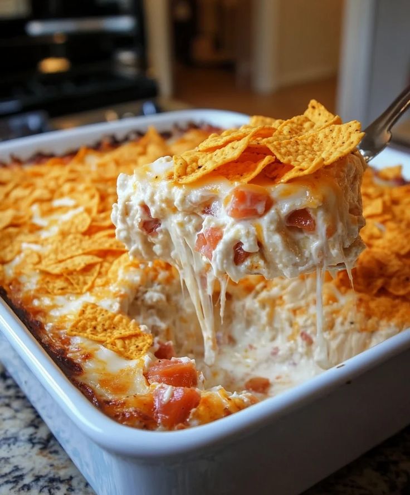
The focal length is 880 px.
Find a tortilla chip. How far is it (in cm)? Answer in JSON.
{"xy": [318, 145], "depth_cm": 36.4}
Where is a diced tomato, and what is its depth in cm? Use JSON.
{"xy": [172, 373], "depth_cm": 35.6}
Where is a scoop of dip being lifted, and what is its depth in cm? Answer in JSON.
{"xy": [248, 204], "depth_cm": 34.5}
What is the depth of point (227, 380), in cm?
41.0
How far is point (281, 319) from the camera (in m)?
0.426
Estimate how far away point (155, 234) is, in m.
0.380
